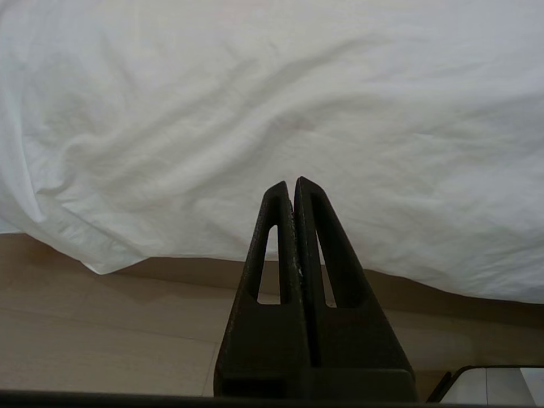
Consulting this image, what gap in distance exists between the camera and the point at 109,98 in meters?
0.412

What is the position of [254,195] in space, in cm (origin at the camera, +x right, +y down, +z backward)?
(-2.0, -0.9, -42.1)

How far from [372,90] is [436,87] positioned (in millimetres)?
59

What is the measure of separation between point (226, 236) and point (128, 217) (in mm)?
130

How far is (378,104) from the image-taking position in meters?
0.363

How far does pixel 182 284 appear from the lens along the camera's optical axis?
0.854 m

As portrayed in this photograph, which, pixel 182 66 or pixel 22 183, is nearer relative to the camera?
pixel 182 66

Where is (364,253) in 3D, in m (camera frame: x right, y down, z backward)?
(0.103, 0.055, -0.421)

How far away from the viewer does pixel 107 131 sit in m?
0.420

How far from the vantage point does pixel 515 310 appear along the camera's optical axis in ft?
2.556

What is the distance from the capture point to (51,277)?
88.1cm

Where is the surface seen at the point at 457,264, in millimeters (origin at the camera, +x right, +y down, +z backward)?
(200, 65, -408)

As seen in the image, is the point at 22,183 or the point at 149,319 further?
the point at 149,319

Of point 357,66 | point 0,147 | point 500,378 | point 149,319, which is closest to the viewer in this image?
point 357,66

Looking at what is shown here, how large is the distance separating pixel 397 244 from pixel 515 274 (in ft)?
0.442

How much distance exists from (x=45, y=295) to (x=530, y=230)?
94.0 centimetres

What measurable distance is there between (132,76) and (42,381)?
2.166ft

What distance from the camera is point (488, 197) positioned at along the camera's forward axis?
1.217 feet

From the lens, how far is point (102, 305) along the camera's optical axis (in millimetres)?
826

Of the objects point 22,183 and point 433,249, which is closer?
point 433,249

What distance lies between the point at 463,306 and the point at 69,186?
77.8 centimetres

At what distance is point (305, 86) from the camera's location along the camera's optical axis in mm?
375

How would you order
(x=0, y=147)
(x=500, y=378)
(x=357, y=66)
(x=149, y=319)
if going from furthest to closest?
(x=149, y=319) → (x=500, y=378) → (x=0, y=147) → (x=357, y=66)
